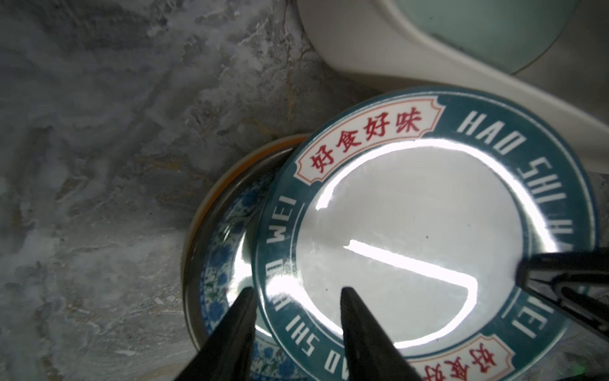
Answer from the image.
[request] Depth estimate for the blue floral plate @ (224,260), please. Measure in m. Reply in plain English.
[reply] The distance from the camera to the blue floral plate @ (224,260) is 0.117 meters.
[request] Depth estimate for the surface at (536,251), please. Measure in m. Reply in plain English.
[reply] The distance from the camera to the surface at (536,251) is 0.121 meters.
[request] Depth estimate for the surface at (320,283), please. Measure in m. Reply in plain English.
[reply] The distance from the camera to the surface at (320,283) is 0.122 meters.
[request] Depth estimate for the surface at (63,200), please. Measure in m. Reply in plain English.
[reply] The distance from the camera to the surface at (63,200) is 0.117 meters.
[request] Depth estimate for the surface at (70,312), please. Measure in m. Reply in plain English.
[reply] The distance from the camera to the surface at (70,312) is 0.127 meters.
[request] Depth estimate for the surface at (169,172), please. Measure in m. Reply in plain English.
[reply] The distance from the camera to the surface at (169,172) is 0.128 meters.
